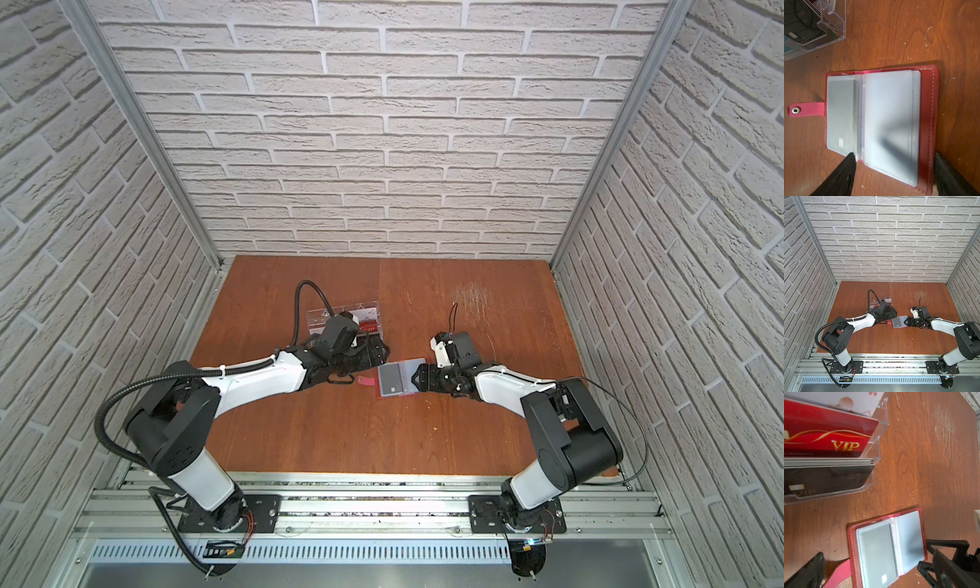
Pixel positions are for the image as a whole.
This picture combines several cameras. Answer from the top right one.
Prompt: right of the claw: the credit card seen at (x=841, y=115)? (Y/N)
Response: N

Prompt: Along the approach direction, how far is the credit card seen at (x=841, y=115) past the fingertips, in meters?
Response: 0.049 meters

